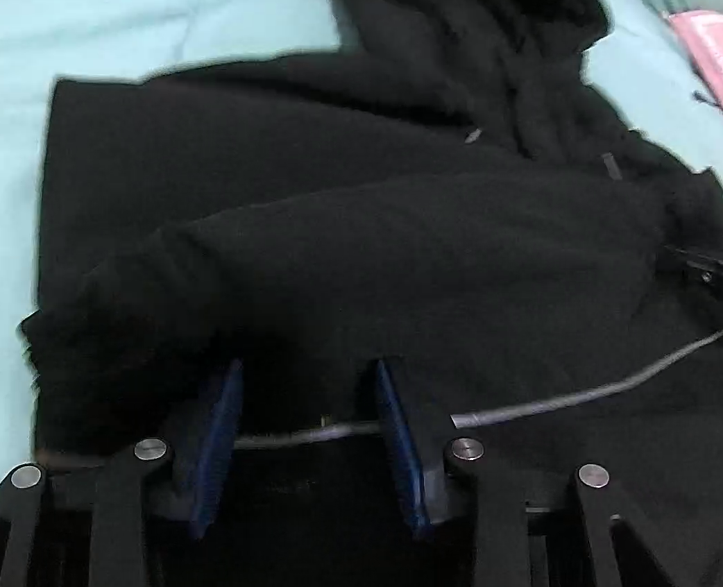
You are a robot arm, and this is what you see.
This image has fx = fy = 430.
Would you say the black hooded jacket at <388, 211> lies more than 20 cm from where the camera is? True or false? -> False
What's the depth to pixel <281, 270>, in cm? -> 11.0 cm.
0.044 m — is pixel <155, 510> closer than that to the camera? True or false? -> False
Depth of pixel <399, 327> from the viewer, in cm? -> Roughly 13.0 cm.
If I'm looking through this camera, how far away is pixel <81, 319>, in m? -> Approximately 0.089 m.
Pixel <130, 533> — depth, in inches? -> The depth is 2.0 in.
